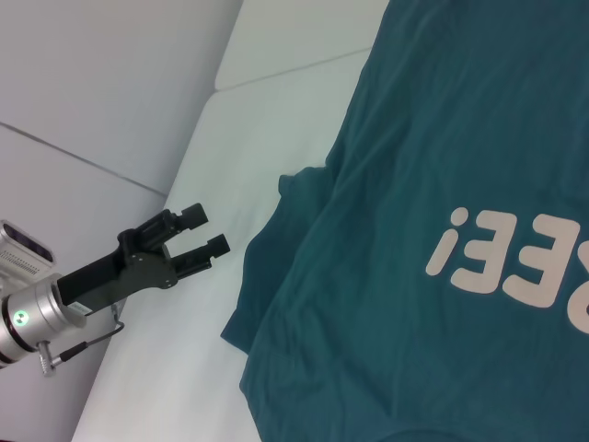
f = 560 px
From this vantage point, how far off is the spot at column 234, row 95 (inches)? The spot at column 234, row 95 sits about 30.2 in away.
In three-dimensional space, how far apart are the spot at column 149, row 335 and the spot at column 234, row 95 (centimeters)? Around 33.7 cm.
